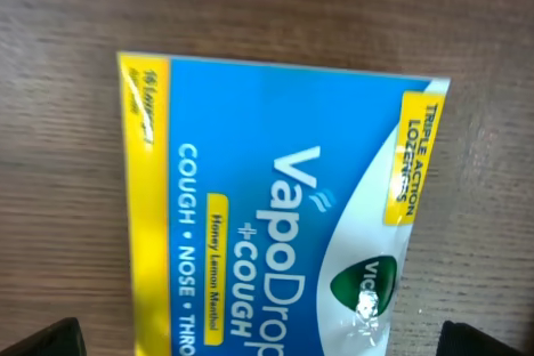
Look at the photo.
offset fingertips→the lozenge box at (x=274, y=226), gripper frame, all three axes right 0.001 m, up 0.024 m, forward 0.015 m
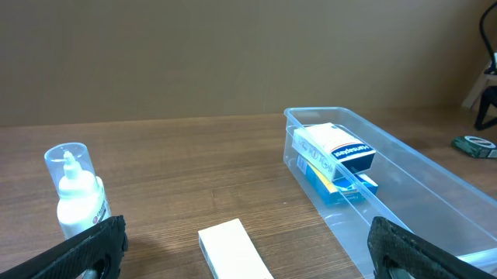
offset fingertips→the white box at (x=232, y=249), gripper frame, all three axes left 0.017 m, down 0.150 m, forward 0.118 m
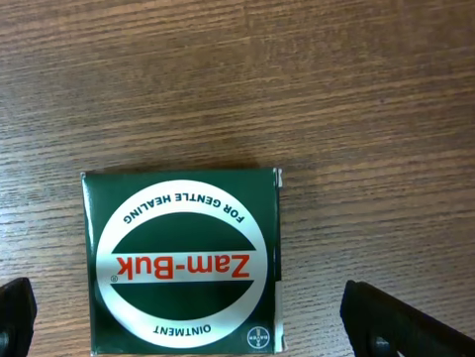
offset fingertips→the square green box at (x=183, y=263), gripper frame, all three axes left 0.004 m, up 0.002 m, forward 0.013 m
